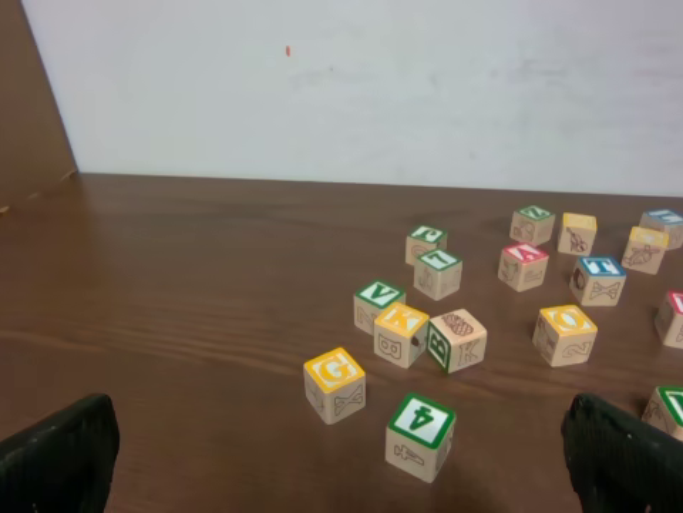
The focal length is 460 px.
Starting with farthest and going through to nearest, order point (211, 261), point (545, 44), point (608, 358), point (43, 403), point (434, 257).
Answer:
point (545, 44)
point (211, 261)
point (434, 257)
point (608, 358)
point (43, 403)

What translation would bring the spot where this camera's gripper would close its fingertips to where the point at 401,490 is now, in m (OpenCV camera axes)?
(0.035, 0.095, 0.159)

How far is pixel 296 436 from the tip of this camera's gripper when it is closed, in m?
0.208

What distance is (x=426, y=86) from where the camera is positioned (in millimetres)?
554

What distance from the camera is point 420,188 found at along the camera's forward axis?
0.609 m

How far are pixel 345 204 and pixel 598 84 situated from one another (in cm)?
31.7

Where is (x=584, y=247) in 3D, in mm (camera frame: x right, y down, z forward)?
(236, -9, 450)

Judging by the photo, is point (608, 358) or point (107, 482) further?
point (608, 358)

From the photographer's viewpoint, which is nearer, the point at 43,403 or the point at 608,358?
the point at 43,403

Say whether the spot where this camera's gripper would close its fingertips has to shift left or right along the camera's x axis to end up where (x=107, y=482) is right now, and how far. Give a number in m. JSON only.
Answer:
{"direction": "left", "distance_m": 0.046}

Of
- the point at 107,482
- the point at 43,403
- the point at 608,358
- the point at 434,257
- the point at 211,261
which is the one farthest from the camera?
the point at 211,261

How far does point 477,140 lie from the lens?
57.6 centimetres

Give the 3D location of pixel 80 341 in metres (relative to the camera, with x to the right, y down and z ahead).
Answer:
(-0.210, 0.068, 0.367)

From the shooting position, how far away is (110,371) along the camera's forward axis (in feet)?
1.109

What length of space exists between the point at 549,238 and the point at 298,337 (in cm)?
28.6

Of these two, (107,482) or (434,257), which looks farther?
(434,257)

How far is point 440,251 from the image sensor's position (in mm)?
411

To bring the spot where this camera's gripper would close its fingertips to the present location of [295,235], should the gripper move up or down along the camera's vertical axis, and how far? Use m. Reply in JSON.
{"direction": "up", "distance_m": 0.056}

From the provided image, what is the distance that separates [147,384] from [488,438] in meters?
0.233

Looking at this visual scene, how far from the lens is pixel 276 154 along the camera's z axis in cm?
63.4

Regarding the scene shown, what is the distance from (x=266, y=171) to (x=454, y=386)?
0.432m

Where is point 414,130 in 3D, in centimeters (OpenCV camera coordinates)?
(9.2, -15.8, 58.3)

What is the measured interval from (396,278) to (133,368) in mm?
233

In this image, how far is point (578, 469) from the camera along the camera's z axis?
0.091 metres

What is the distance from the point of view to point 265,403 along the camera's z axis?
1.011 ft

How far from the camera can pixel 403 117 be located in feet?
1.895

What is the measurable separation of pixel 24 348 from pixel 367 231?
334 millimetres
